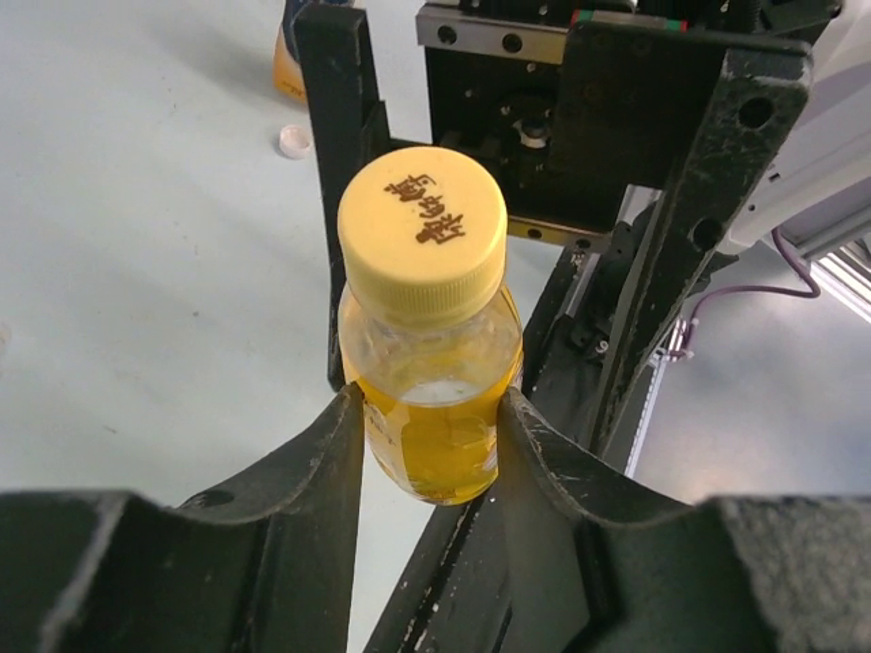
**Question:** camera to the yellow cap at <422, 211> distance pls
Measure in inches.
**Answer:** About 4 inches.

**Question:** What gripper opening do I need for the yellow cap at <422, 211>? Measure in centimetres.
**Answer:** About 3 centimetres.

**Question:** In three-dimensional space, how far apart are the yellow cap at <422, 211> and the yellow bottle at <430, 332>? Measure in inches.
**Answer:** About 1 inch.

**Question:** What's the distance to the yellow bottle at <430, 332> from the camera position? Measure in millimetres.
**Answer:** About 99 millimetres.

